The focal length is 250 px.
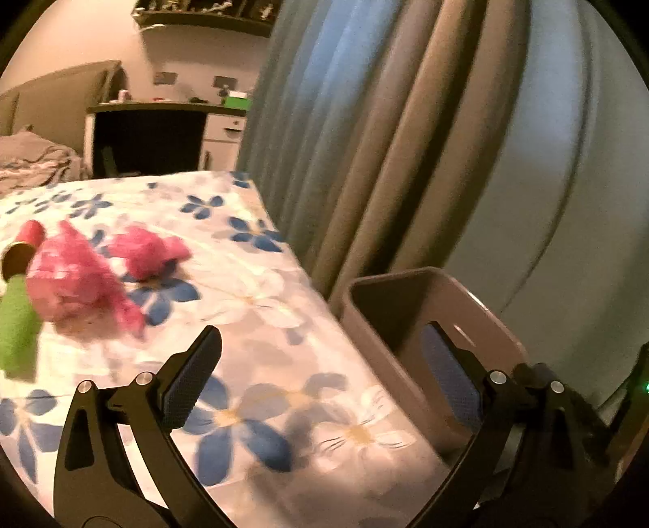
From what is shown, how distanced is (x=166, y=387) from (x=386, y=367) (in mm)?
193

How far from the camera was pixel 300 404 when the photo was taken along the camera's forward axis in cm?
18.3

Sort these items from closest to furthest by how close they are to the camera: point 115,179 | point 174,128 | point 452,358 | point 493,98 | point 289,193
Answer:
point 452,358 < point 493,98 < point 115,179 < point 289,193 < point 174,128

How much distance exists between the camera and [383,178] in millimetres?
349

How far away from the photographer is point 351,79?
424mm

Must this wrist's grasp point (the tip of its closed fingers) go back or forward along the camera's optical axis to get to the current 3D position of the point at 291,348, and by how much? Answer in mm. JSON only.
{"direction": "forward", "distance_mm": 101}

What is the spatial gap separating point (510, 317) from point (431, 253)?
176mm

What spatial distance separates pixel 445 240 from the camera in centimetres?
38.4

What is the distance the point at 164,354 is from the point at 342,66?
0.625 meters

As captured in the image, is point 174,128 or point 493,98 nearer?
point 493,98

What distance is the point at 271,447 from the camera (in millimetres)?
143

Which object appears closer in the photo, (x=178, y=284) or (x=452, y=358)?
(x=452, y=358)

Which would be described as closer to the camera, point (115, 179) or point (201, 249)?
point (201, 249)

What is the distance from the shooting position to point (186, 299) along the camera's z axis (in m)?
0.238

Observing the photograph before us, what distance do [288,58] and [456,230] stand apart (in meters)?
0.874

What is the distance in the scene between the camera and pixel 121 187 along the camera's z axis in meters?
0.385

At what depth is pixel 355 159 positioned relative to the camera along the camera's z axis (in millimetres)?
454

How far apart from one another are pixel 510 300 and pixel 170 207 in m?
0.588

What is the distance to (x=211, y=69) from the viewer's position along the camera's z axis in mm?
1262

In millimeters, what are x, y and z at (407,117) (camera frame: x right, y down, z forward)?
(123, -202, 298)

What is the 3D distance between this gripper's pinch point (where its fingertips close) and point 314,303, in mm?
162

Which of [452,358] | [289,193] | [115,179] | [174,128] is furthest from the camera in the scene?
[174,128]

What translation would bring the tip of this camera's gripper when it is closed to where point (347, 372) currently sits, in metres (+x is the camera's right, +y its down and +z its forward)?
(0.025, 0.075, 0.090)

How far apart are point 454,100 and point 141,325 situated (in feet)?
1.607

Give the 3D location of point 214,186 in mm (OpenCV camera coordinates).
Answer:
(-231, -156, 487)

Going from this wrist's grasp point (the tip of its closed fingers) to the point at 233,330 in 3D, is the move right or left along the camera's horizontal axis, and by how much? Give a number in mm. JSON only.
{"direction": "left", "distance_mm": 87}

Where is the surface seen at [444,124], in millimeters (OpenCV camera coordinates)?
(185, -201, 300)
